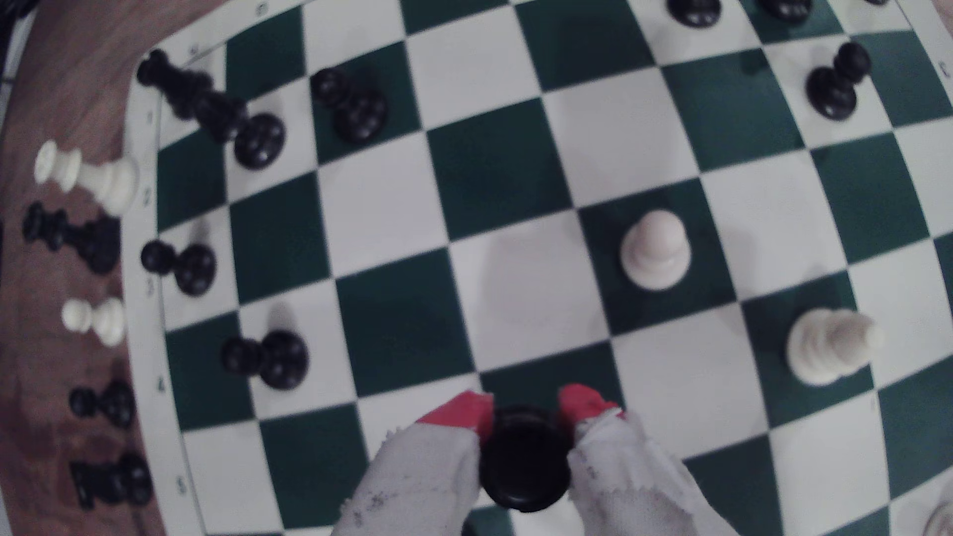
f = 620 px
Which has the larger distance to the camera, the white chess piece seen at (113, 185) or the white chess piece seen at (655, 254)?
Looks like the white chess piece seen at (113, 185).
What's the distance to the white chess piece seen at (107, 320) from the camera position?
7.5 inches from the camera.
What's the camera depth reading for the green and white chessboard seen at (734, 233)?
Roughly 6.3 inches.
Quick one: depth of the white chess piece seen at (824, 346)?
Its depth is about 5.0 inches.
